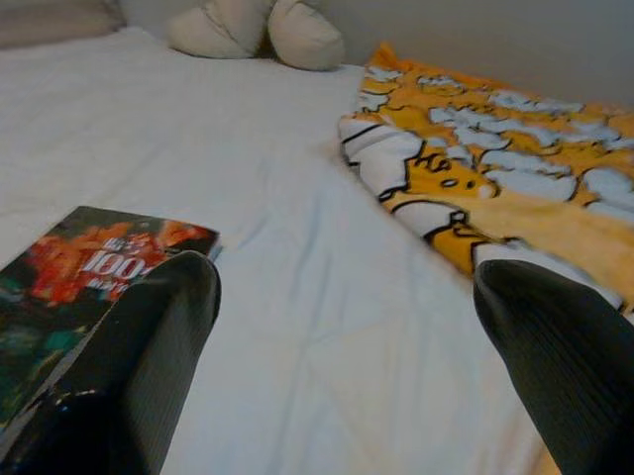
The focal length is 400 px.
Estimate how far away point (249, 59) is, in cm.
102.0
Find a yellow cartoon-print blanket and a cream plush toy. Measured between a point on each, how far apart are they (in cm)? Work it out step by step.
Yellow cartoon-print blanket: pixel (529, 207), depth ≈ 43.4 cm
Cream plush toy: pixel (225, 29), depth ≈ 99.6 cm
Difference in the image plane ≈ 66.6 cm
Depth difference = 99.6 − 43.4 = 56.2 cm
Total distance = √(difference in the image plane² + depth difference²) = √(66.6² + 56.2²) = 87.1 cm
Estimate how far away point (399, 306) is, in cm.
32.1
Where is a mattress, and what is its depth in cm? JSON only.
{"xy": [349, 361], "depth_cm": 27.2}
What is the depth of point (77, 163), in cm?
46.7
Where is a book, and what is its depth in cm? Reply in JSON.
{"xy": [60, 286], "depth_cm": 29.0}
